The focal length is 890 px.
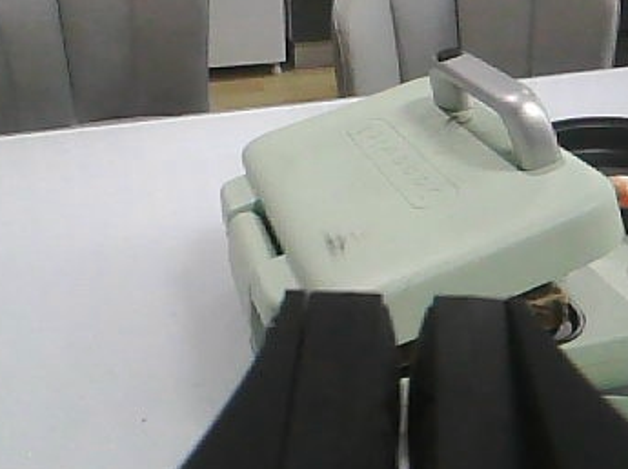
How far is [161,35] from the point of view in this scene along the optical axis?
172.0 cm

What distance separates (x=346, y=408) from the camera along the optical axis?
91mm

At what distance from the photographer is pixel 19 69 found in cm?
167.1

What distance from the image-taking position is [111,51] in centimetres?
174.3

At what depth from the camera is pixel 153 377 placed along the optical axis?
0.547 m

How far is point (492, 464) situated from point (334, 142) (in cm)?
49.2

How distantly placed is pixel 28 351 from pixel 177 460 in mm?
149

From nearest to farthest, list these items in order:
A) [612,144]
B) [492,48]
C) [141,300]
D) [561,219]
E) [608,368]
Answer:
1. [561,219]
2. [608,368]
3. [141,300]
4. [612,144]
5. [492,48]

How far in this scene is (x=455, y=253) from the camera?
42.5 cm

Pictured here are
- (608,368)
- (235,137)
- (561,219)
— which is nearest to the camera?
(561,219)

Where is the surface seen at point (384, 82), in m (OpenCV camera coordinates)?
(0.112, -0.241, 1.403)

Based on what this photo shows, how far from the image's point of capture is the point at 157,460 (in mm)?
485

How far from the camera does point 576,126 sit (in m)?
0.674

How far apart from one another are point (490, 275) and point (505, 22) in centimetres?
111.7

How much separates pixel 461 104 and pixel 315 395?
0.483m

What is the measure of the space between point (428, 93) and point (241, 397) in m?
0.526

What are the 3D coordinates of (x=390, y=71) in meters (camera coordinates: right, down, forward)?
(0.121, -0.260, 1.409)

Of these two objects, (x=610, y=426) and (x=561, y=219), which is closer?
(x=610, y=426)

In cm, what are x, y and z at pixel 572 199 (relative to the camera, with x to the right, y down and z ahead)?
(12.8, -1.7, 43.3)

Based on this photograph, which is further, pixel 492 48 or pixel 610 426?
pixel 492 48

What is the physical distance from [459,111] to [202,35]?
123.5cm

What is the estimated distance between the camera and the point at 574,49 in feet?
4.637
